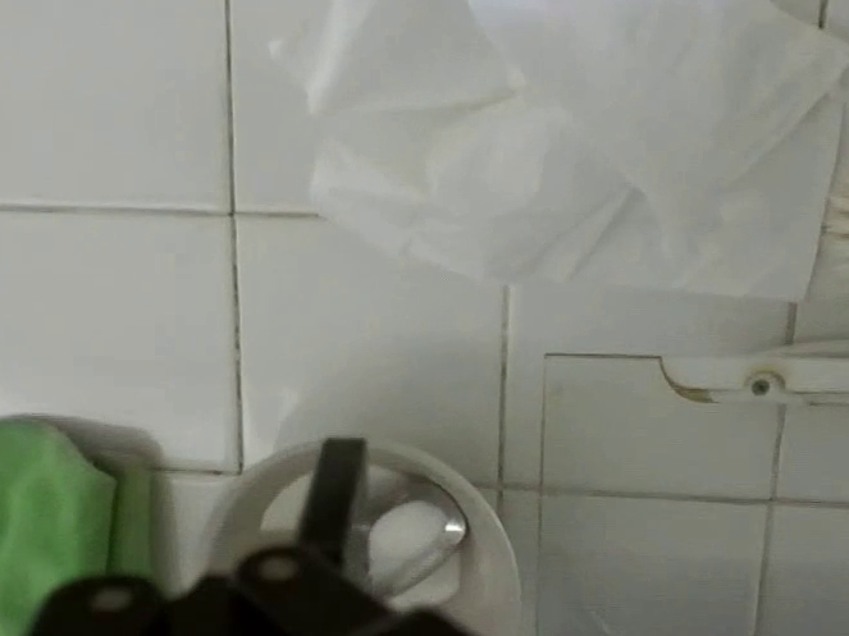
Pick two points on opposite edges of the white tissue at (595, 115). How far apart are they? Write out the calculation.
Real size ≈ 19.7 cm
Endpoints: (307, 98), (837, 131)
Apparent size = sqrt((837 - 307)^2 + (131 - 98)^2) = 531 px
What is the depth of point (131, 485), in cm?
39.7
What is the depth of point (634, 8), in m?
0.299
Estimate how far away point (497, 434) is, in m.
0.397
